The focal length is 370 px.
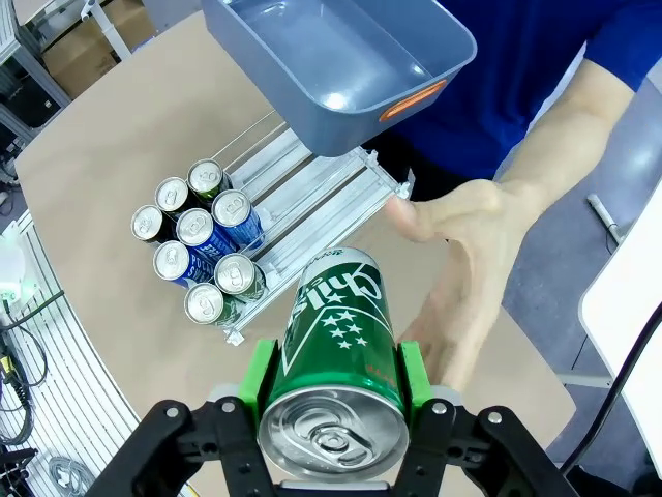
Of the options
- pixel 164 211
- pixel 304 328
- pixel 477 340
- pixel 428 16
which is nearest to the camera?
pixel 304 328

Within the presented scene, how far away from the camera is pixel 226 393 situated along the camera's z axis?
0.12 meters

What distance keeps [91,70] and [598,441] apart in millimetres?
3222

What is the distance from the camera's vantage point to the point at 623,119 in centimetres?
173.0

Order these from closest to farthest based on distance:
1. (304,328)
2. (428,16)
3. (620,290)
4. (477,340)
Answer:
(304,328) → (477,340) → (428,16) → (620,290)

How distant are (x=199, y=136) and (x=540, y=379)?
2.507ft

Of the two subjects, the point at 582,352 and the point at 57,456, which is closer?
the point at 57,456

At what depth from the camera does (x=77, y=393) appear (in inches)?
26.23

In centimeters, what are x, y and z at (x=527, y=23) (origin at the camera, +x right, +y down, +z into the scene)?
(24.1, -28.8, 34.1)

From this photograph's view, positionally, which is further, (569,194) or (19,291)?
(569,194)

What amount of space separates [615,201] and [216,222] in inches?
82.77

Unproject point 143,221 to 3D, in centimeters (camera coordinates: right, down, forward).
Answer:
(-26.4, -5.5, 48.1)

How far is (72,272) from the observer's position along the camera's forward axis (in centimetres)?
59.1

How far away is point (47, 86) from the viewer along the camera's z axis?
1265 mm

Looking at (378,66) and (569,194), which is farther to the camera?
(569,194)

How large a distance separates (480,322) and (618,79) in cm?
35.3

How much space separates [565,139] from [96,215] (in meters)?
0.75

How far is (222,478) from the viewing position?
521mm

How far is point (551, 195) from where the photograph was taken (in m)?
0.28

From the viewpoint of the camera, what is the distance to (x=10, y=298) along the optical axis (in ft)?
2.21

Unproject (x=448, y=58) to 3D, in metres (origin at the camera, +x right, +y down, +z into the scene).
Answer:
(0.126, -0.213, 0.340)

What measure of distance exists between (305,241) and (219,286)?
188 millimetres

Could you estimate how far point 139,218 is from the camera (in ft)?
1.58
